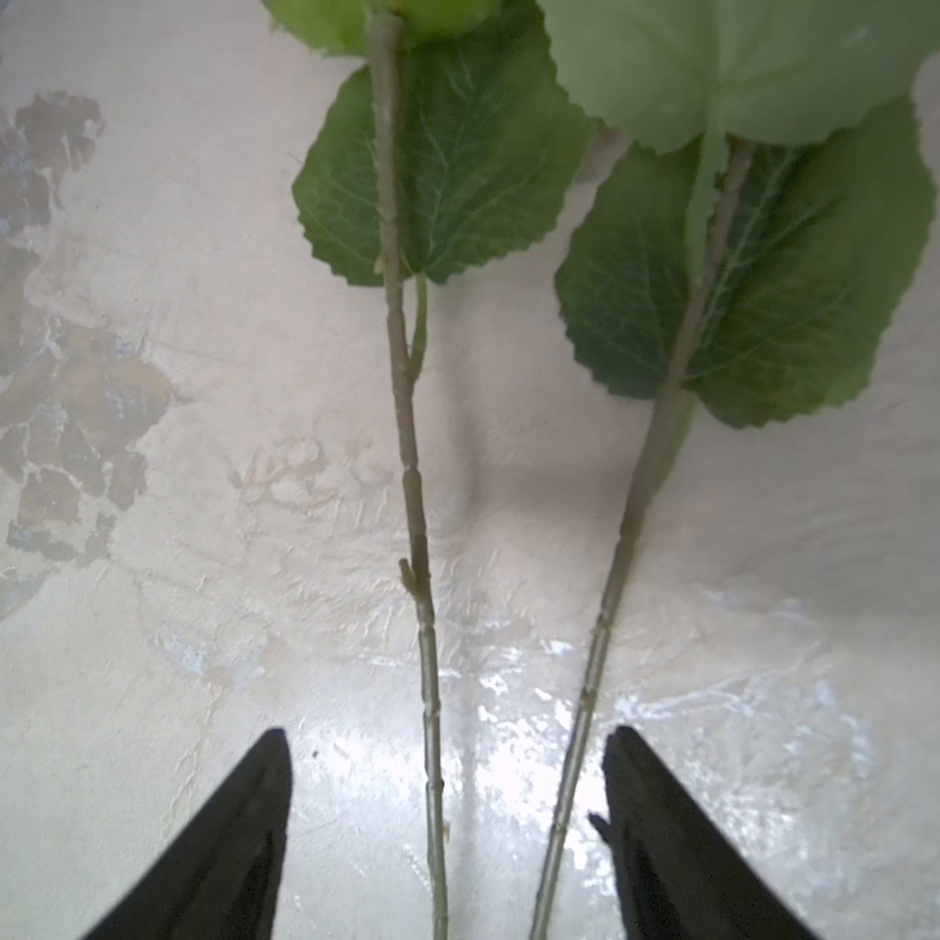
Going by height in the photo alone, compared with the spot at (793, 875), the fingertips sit higher.
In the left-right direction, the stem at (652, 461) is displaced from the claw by 48 mm to the right.
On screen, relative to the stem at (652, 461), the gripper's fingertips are lower.
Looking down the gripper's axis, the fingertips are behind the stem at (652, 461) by 52 mm.
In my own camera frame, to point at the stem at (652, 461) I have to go up.
